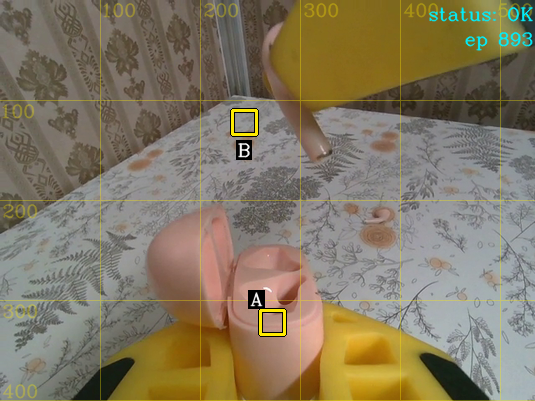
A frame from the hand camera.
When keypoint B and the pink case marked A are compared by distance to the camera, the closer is the pink case marked A.
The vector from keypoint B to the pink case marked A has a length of 629 millimetres.
